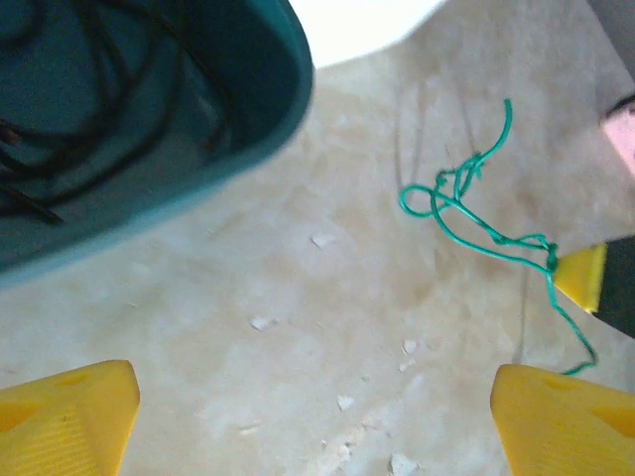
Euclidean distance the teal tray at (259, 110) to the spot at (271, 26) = 33 mm
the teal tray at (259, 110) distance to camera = 167 mm
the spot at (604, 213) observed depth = 319 mm
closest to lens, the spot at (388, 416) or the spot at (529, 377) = The spot at (529, 377)
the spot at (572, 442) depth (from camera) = 67 mm
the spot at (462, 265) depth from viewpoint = 236 mm
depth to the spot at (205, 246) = 173 mm
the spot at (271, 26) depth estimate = 147 mm
